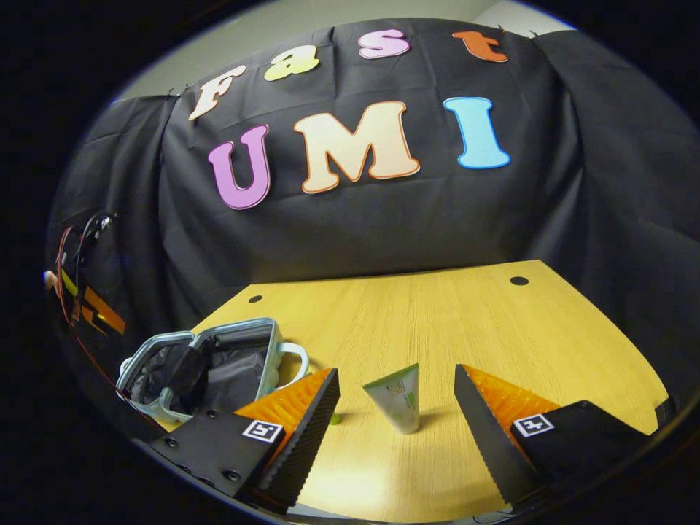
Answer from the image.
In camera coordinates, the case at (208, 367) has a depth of 421 millimeters.
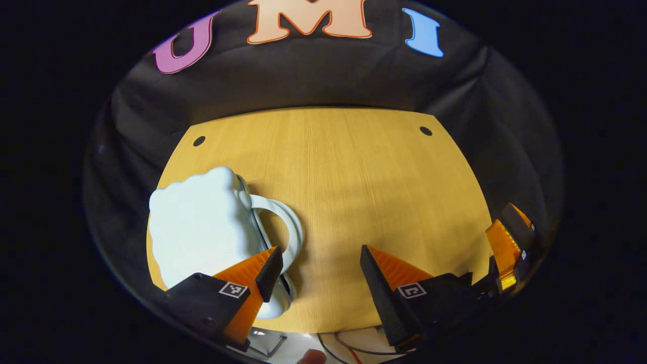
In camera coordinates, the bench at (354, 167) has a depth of 421 millimeters.
